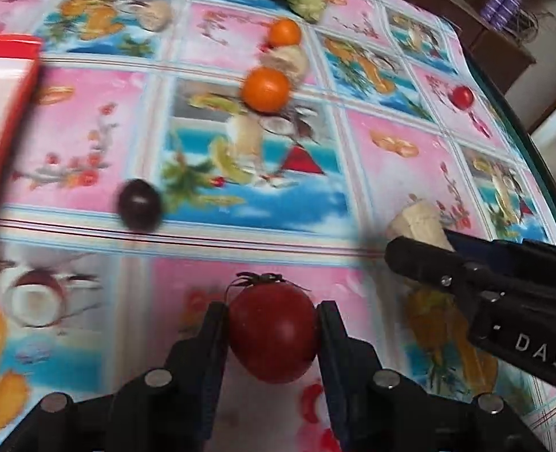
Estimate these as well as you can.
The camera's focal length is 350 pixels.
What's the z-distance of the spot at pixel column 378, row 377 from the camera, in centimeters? 7.7 centimeters.
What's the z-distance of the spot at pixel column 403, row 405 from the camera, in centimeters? 6.8 centimeters.
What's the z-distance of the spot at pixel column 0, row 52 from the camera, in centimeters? 17.3 centimeters.
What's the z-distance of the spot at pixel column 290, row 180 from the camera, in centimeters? 22.5 centimeters.
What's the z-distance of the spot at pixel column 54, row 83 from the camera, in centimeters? 20.1 centimeters.
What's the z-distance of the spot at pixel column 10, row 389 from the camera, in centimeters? 10.9 centimeters.
